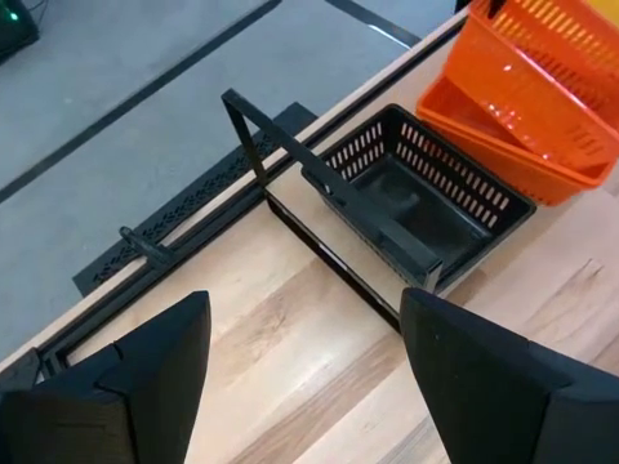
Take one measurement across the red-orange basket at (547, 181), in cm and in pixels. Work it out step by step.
Real size ≈ 14.7 cm
Edges: (417, 103), (591, 188)
Apparent size = √((591 - 417)² + (188 - 103)²) = 194 px
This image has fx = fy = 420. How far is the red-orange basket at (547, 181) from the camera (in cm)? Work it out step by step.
Distance = focal length · real size / apparent size = 420 · 14.7 / 194 = 31.8 cm
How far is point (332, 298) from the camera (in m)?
0.414
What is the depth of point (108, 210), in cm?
162.2
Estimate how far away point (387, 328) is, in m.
0.390
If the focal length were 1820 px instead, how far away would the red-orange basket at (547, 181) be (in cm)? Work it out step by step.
Distance = focal length · real size / apparent size = 1820 · 14.7 / 194 = 137.9 cm
